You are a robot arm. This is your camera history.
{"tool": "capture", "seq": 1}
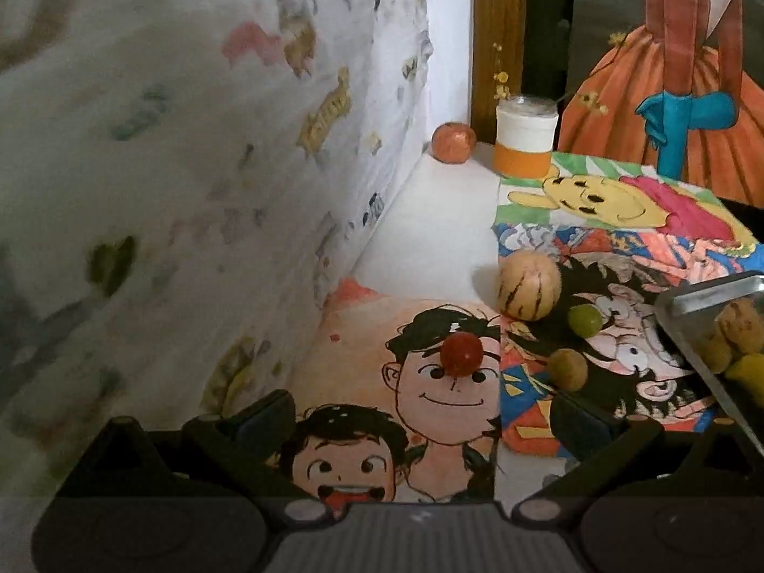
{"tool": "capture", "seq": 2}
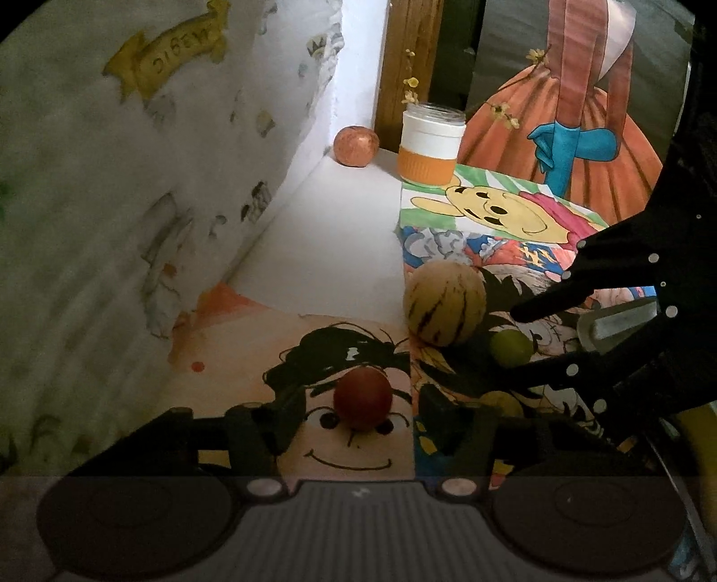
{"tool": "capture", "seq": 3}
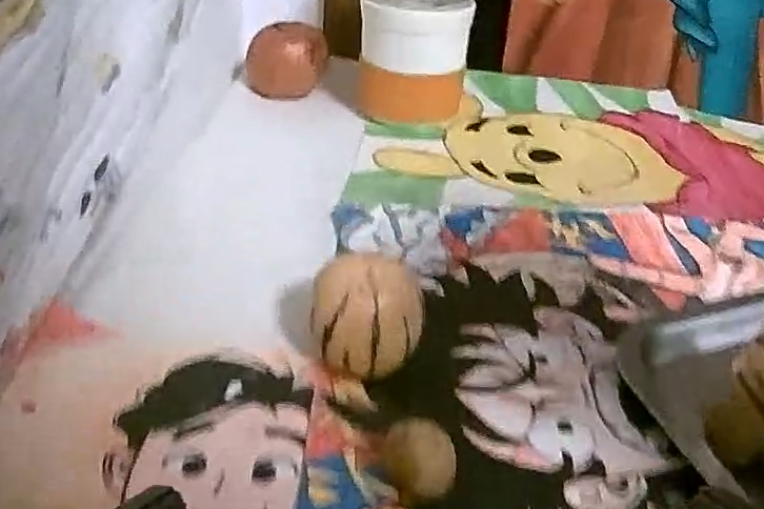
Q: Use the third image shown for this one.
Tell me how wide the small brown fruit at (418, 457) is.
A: Approximately 1.1 in.
